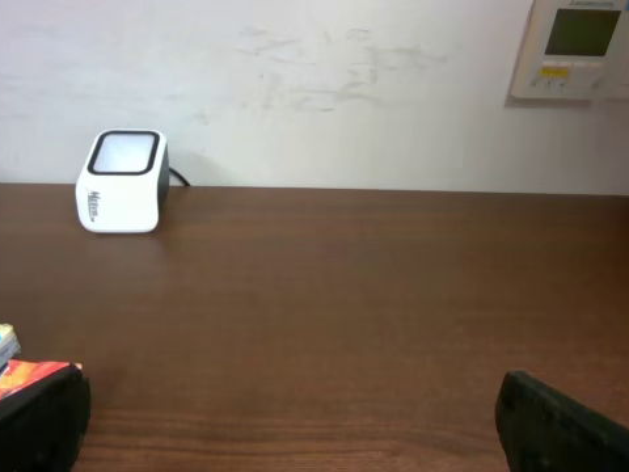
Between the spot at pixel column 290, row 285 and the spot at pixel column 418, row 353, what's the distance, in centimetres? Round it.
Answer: I'd say 14cm.
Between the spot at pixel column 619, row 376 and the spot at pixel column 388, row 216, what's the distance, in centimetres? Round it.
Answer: I'd say 29cm.
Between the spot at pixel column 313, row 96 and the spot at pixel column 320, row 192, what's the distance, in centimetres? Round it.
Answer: I'd say 13cm.
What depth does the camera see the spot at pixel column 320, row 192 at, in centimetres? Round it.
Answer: Looks like 62cm.
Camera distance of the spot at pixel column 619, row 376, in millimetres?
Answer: The camera is 340mm from the spot at pixel column 619, row 376.
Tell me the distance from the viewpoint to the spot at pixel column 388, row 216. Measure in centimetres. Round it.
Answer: Approximately 56cm.
